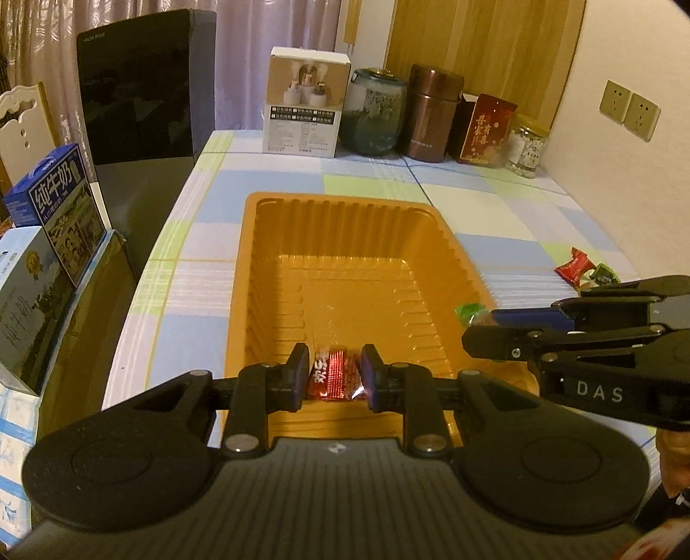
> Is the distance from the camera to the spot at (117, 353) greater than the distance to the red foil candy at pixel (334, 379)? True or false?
True.
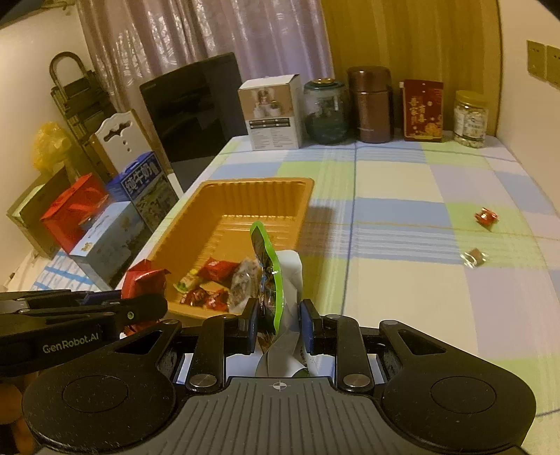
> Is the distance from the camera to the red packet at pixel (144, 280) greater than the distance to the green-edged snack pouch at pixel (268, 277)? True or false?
True.
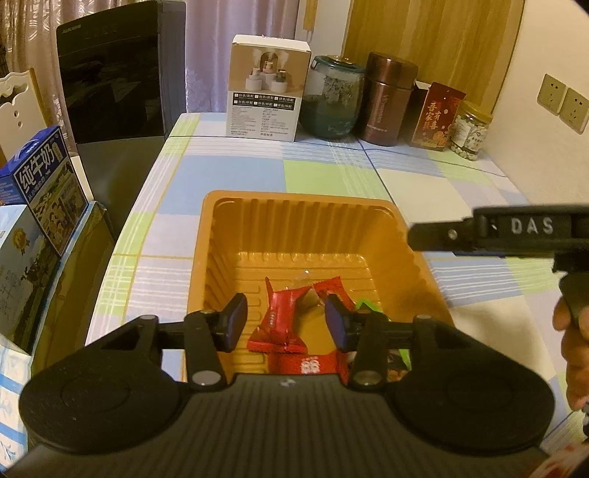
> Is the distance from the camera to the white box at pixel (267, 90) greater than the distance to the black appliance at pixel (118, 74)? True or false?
False.
